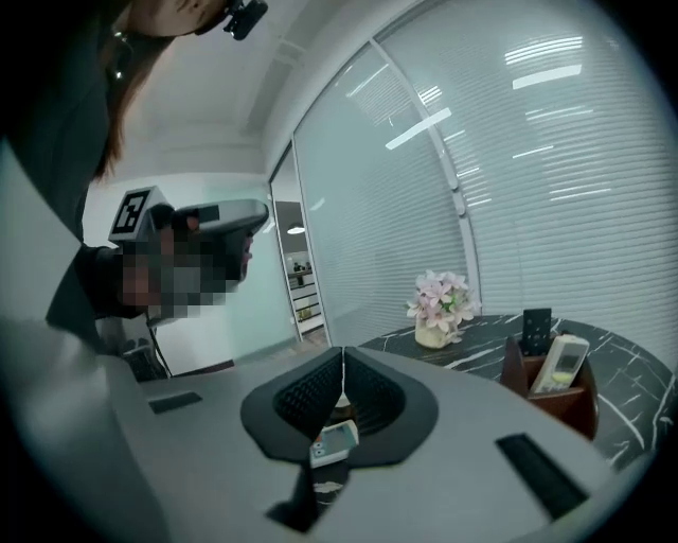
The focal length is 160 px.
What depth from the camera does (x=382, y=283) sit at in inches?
32.40

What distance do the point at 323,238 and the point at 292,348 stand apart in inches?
63.40

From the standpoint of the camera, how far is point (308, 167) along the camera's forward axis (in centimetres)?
116.0

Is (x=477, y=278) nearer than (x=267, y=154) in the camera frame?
Yes

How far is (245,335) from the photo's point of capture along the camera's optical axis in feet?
5.444

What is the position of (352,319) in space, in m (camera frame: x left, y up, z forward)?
(-0.065, -0.343, 1.072)

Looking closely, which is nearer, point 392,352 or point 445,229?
point 392,352

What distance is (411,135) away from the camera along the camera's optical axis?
0.544 meters

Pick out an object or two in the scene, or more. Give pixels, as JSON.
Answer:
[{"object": "white remote", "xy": [558, 365]}]

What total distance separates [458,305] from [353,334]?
88.3cm

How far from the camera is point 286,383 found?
63 mm

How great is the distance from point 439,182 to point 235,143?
9.164 ft

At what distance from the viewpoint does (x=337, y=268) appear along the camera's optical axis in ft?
3.592

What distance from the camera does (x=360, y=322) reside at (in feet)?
3.316

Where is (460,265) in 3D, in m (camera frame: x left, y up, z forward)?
(-0.444, 0.016, 0.526)

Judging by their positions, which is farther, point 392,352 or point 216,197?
point 216,197

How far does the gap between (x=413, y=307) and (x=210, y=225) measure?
42.5 centimetres

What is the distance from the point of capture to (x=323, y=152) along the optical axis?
3.253 ft
